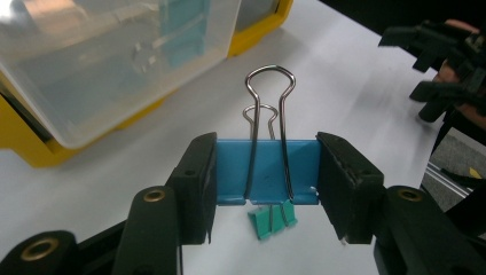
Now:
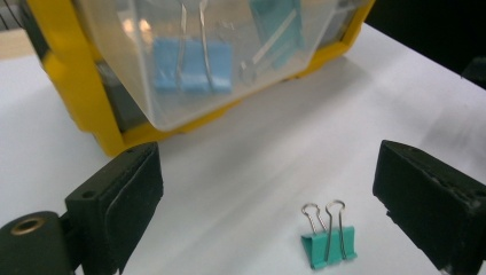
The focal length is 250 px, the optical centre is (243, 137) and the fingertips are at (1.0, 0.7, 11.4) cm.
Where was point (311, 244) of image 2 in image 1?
[255, 220]
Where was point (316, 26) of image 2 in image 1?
[229, 16]
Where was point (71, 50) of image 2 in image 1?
out of view
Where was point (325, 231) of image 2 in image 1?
[267, 206]
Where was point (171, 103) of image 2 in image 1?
[86, 112]
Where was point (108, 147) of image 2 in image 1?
[32, 159]
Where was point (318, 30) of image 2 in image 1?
[231, 18]
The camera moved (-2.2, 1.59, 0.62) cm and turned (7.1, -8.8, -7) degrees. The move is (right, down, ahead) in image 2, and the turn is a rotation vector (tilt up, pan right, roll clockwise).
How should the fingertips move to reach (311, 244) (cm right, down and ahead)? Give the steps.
Match in image 1: (255, 220)
Lens distortion: small
Without the rotation = (255, 220) rotated by (-7.1, 8.8, 7) degrees = (283, 261)
Parallax in x = 283 - 311 = -28 px
Pixels from centre = 283 - 243 = 40 px
Depth = (focal length × move right - pixels from centre × move ahead) / parallax = (250 × (-2.2) - 40 × 0.62) / (-28) = (-550 - 24.8) / (-28) = -574.8 / (-28) = 20.5 cm
Right of the camera = (x - centre x) × depth / focal length = (311 - 243) × 20.5 / 250 = 5.6 cm
Down from the camera = (y - centre y) × depth / focal length = (244 - 137) × 20.5 / 250 = 8.8 cm
From the fingertips = (right, down, depth) - fingertips = (5.6, 8.8, 20.5) - (1.0, 0.7, 11.4) = (4.6, 8.1, 9.1) cm
Is that point where the fingertips would close? no
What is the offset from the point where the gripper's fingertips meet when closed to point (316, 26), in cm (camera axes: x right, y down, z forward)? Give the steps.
Match in image 1: (229, 16)
Lens distortion: small
Without the rotation = (229, 16) rotated by (-7.1, 8.8, 7) degrees = (280, 53)
Parallax in x = 280 - 316 = -36 px
Pixels from centre = 280 - 243 = 37 px
Depth = (focal length × move right - pixels from centre × move ahead) / parallax = (250 × (-2.2) - 37 × 0.62) / (-36) = (-550 - 22.94) / (-36) = -572.94 / (-36) = 15.9 cm
Right of the camera = (x - centre x) × depth / focal length = (316 - 243) × 15.9 / 250 = 4.6 cm
Down from the camera = (y - centre y) × depth / focal length = (26 - 137) × 15.9 / 250 = -7.1 cm
From the fingertips = (right, down, depth) - fingertips = (4.6, -7.1, 15.9) - (1.0, 0.7, 11.4) = (3.6, -7.8, 4.5) cm
Is that point where the fingertips would close? no
